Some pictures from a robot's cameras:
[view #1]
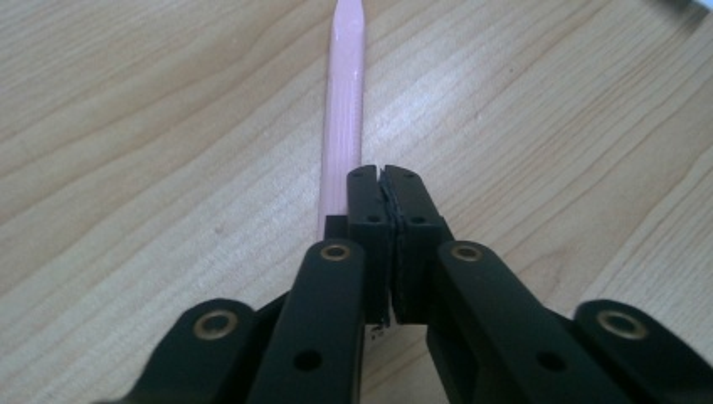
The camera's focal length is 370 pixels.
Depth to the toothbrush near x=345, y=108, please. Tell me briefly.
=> Maybe 12.4 cm.
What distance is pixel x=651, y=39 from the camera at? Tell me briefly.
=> Maybe 14.9 cm.
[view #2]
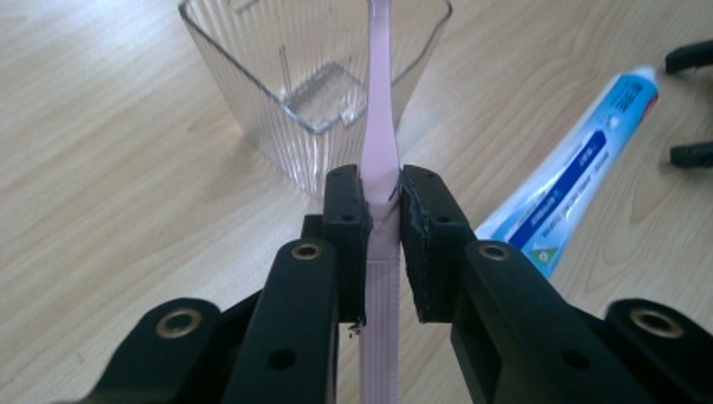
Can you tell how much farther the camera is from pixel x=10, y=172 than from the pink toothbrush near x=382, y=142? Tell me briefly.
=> By about 15.0 cm.
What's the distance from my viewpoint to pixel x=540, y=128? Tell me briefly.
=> Close to 30.0 cm.
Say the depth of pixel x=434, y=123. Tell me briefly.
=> Somewhere near 29.2 cm.
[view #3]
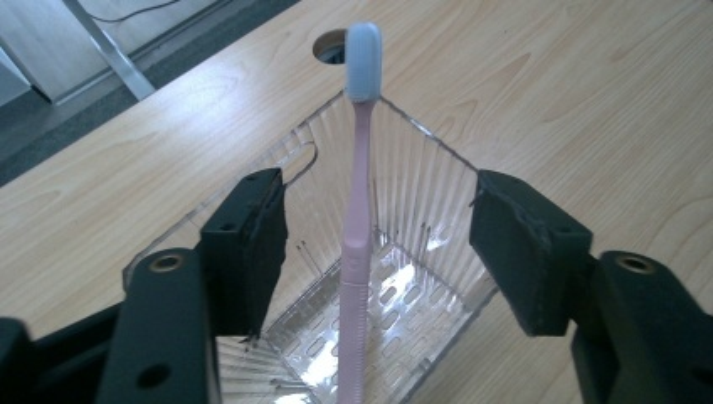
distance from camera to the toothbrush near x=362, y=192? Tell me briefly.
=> About 14.4 cm from the camera.
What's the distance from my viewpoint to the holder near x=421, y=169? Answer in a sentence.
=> I'd estimate 15.2 cm.
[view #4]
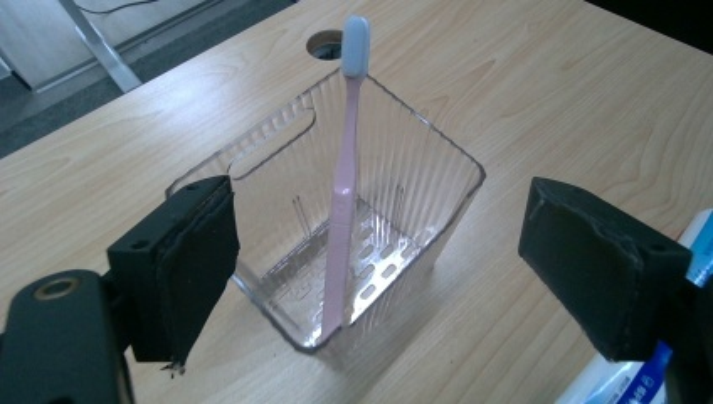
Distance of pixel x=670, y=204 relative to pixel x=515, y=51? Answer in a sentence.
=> I'd say 19.2 cm.
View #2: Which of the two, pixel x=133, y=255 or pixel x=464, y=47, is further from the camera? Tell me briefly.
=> Pixel x=464, y=47, by depth.
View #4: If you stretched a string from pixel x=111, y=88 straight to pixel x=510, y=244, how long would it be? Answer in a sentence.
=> The distance is about 139.7 cm.
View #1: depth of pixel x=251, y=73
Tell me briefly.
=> Depth: 13.0 cm.
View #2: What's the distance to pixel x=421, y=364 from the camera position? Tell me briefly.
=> 23.3 cm, roughly.
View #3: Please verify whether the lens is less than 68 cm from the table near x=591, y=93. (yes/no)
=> yes
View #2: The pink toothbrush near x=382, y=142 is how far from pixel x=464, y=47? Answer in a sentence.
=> My estimate is 26.6 cm.
